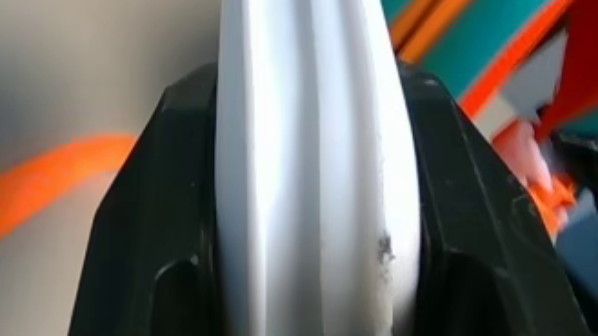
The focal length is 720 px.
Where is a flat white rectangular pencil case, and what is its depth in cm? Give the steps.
Position in the image: (300, 75)
Opposite edges: (219, 71), (395, 61)
Apparent span = √((395 − 219)² + (71 − 61)²) = 176 px
Real span ≈ 2.3 cm
Depth = focal length × real span ÷ apparent span = 720 × 2.3 ÷ 176 = 9.4 cm
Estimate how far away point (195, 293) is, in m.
0.080
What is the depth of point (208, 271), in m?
0.081
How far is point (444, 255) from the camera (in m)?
0.079
